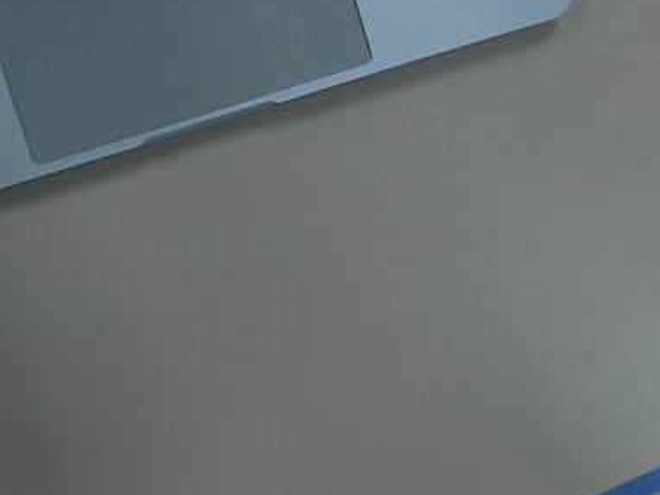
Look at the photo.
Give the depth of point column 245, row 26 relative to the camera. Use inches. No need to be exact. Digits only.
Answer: 12
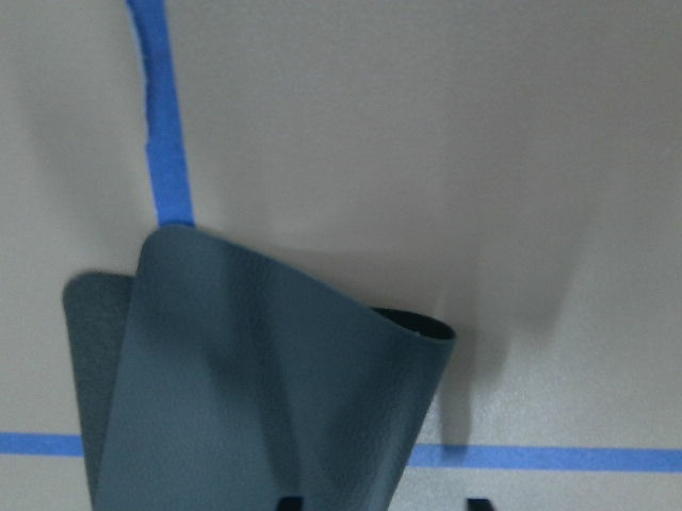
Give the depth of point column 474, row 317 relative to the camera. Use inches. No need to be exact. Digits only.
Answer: 6
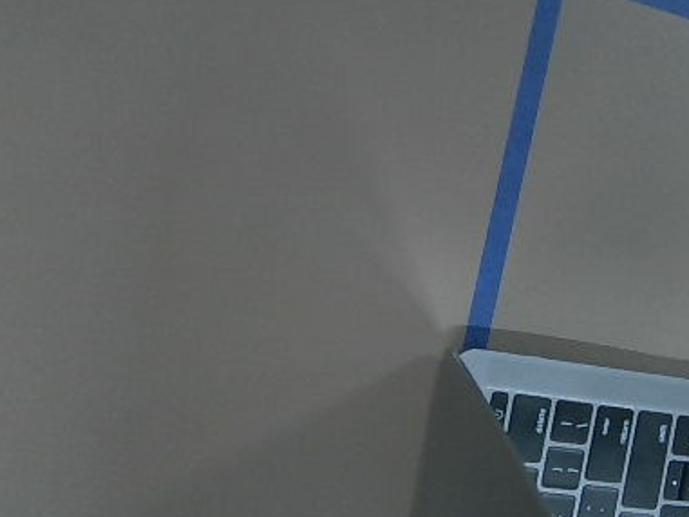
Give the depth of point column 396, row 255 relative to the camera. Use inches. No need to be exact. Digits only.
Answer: 12
